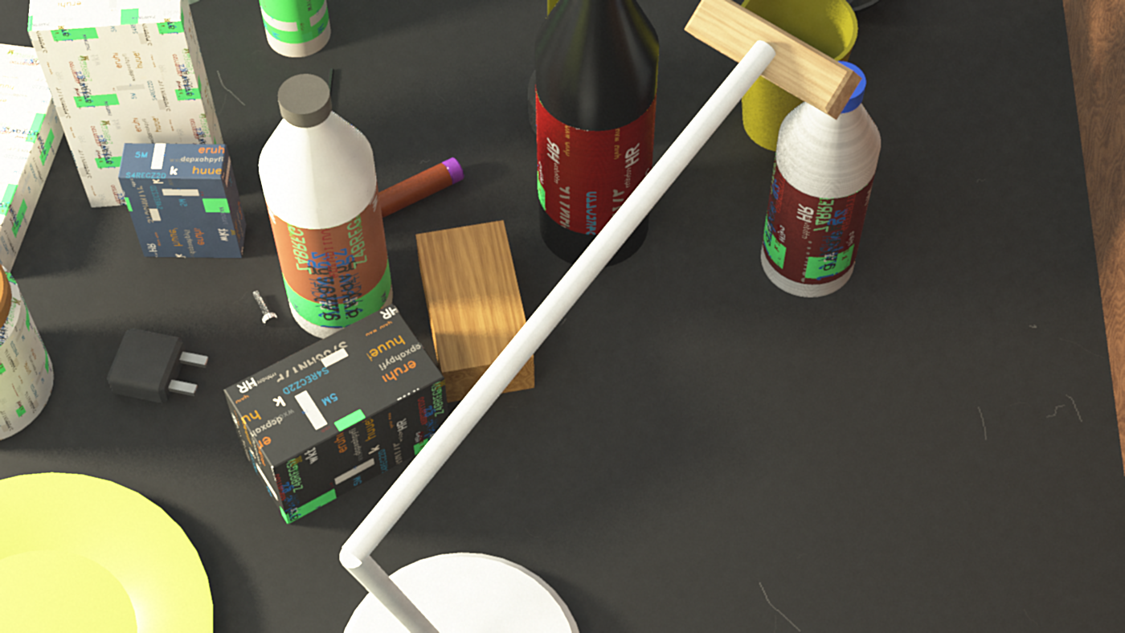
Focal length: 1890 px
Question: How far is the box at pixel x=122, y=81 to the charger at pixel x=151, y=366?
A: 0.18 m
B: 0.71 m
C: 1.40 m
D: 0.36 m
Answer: A

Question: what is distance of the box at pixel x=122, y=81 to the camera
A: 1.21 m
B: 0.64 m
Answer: A

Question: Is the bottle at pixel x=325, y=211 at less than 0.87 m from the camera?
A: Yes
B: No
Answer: B

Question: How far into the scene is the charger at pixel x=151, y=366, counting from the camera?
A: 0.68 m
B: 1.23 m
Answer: B

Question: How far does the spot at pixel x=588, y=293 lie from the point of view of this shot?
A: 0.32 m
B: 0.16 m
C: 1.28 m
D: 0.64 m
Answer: C

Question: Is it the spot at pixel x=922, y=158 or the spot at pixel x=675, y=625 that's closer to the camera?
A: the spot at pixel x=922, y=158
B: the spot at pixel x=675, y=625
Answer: B

